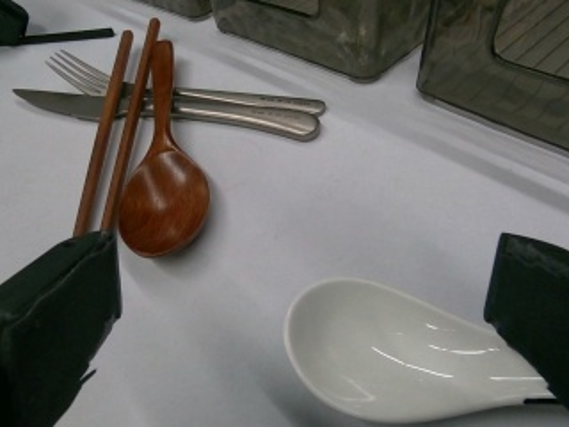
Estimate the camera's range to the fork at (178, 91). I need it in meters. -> The camera is 0.239 m from the fork at (178, 91).
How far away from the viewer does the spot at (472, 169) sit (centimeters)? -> Estimated at 17.4 cm.
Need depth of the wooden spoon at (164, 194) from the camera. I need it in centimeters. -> It's about 16.8 cm away.
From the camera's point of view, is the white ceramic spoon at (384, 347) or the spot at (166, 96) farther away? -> The spot at (166, 96) is the more distant one.
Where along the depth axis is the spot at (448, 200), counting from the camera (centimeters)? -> Close to 16.6 cm.
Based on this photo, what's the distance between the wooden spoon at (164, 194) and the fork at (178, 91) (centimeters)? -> Close to 9.9 cm.
